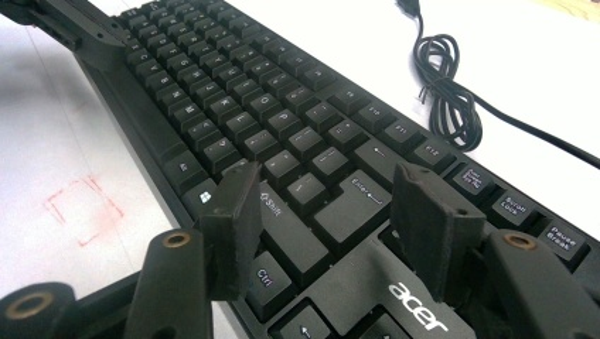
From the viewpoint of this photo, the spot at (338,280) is 4.7 inches away.
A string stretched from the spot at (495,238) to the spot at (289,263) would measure 3.0 inches.
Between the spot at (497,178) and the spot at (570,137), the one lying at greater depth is the spot at (570,137).
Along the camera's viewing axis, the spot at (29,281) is 5.5 inches out.
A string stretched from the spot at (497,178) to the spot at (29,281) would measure 8.6 inches.
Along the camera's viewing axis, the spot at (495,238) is 2.6 inches out.
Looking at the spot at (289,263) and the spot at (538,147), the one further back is the spot at (538,147).
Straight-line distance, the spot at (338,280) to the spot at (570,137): 6.8 inches.
